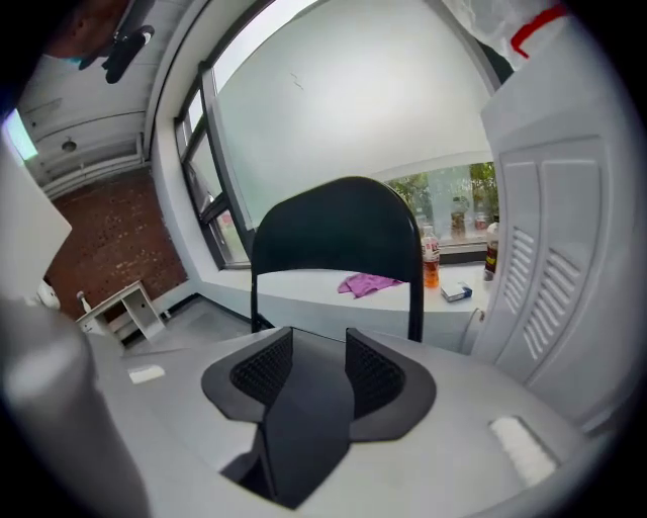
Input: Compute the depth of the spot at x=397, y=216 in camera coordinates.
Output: Around 210 millimeters
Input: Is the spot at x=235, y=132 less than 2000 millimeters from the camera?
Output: Yep
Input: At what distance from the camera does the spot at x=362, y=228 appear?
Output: Around 251 millimeters
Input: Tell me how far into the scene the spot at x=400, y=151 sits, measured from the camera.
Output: Around 508 millimeters
